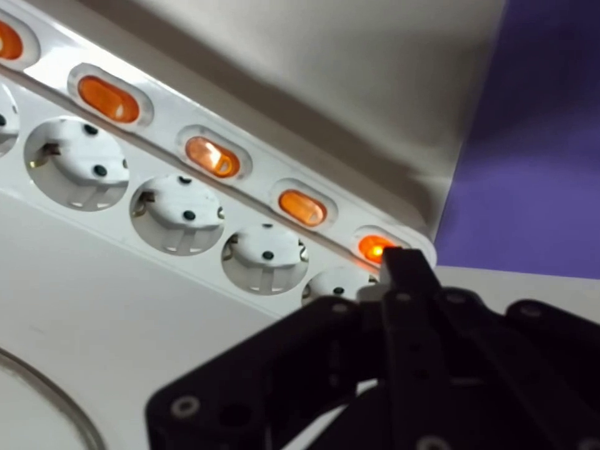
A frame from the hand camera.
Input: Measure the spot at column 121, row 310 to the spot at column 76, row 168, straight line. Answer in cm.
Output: ~11cm
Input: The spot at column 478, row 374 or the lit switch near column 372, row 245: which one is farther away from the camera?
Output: the lit switch near column 372, row 245
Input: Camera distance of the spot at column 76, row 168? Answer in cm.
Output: ~19cm
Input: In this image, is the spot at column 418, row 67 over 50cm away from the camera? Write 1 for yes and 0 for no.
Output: 0
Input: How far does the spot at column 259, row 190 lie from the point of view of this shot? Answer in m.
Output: ~0.19m
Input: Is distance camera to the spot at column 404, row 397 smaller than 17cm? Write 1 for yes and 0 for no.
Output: 1
